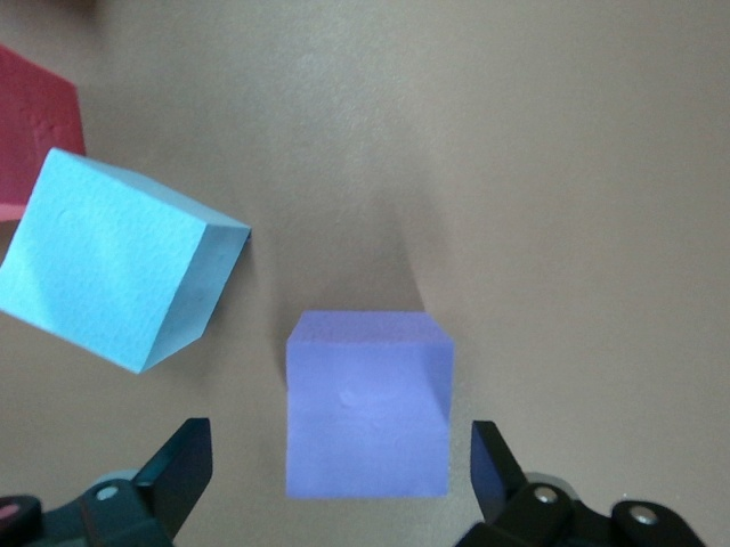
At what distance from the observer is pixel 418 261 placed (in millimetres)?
216

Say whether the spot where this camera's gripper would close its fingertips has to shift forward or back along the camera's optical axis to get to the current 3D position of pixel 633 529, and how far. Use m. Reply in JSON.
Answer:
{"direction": "back", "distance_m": 0.072}

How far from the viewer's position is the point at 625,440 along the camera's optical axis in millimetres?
229

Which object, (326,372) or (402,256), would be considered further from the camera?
(402,256)

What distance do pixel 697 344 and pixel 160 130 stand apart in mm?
287

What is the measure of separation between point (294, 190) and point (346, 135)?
3.6 centimetres

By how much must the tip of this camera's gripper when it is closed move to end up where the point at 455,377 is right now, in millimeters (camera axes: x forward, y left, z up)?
(58, -54, 12)

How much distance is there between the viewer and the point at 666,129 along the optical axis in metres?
0.213

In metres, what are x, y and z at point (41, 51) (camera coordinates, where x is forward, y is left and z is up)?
(0.202, 0.150, 0.104)

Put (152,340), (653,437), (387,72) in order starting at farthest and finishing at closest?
(653,437) → (387,72) → (152,340)

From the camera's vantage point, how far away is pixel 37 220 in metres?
0.150

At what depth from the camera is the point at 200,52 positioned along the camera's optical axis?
0.668ft

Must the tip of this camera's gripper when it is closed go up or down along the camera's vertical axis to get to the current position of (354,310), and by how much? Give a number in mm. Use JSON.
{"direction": "up", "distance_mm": 46}

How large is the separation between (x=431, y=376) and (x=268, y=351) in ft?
0.307

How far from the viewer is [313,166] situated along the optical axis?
210 mm

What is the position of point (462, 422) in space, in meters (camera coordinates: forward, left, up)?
(0.225, -0.048, -0.073)

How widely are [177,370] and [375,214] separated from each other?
12.5 cm

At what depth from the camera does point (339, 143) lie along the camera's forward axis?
0.687ft

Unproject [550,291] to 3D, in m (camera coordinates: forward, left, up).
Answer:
(0.219, -0.090, -0.006)

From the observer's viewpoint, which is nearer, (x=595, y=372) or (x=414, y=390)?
(x=414, y=390)

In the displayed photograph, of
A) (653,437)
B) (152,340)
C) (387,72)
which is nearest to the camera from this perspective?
(152,340)

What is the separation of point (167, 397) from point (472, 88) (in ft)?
0.695

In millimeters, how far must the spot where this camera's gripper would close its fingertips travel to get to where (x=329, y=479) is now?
13

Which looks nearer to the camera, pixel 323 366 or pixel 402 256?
pixel 323 366

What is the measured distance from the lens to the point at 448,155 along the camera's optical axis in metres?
0.211

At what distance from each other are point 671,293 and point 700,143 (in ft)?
0.246

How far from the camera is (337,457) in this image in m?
0.161
